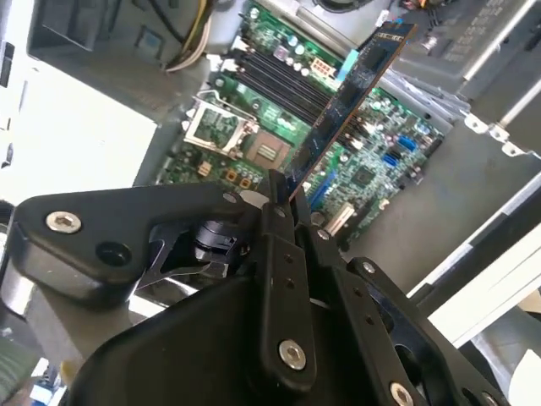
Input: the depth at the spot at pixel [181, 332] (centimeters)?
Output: 6.4 centimeters.
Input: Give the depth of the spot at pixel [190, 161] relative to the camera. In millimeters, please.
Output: 384 millimeters.
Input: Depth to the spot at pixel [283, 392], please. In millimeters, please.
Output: 57 millimeters.
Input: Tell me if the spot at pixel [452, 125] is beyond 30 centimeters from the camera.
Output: Yep.
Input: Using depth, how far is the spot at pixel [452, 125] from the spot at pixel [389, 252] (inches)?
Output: 6.2 inches.
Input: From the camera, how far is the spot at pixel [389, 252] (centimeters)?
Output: 36.4 centimeters.
